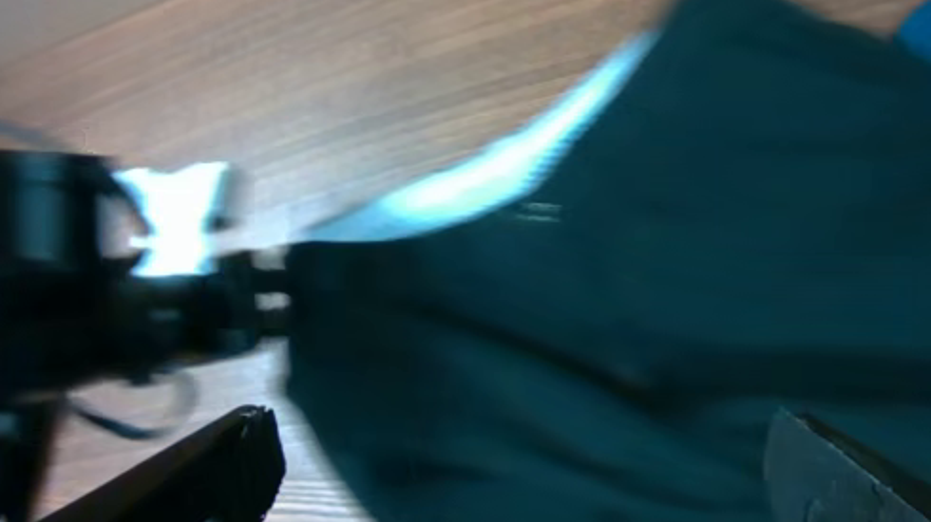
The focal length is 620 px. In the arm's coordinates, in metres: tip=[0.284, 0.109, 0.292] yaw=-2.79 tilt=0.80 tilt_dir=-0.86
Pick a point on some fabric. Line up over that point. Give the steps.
Fabric: pixel (829, 243)
Spot straight below the gripper: (693, 419)
Offset right in the image: about 0.086 m
Offset up in the image: about 0.100 m
Image right, in the arm's axes = (cos(yaw), sin(yaw)) = (cos(-2.79), sin(-2.79)) = (-0.939, -0.344)
Image up, in the arm's axes = (-sin(yaw), cos(yaw)) = (0.344, -0.939)
Move = offset right * image right + offset up * image up = 0.086 * (-0.939, -0.344) + 0.100 * (0.344, -0.939) = (-0.046, -0.123) m
Goal = tip + move = (0.284, 0.109) + (-0.046, -0.123) = (0.238, -0.014) m
Distance to move = sqrt((-0.046)^2 + (-0.123)^2) = 0.131 m
Already lined up (within 0.02 m)? 0.131 >= 0.02, so no
